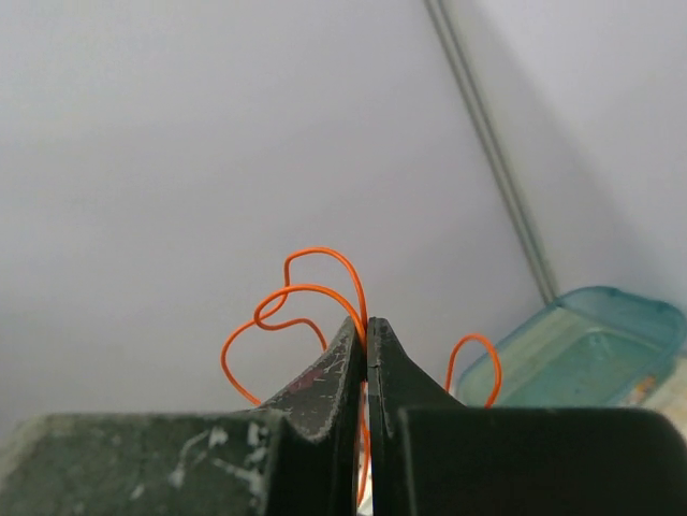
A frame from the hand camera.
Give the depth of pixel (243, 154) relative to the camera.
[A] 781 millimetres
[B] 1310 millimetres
[A]
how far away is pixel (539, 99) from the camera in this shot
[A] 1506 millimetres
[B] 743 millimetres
[B]
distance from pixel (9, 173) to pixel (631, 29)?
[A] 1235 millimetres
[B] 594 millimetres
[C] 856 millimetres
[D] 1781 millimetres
[C]
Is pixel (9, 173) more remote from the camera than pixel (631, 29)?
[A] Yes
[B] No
[A]
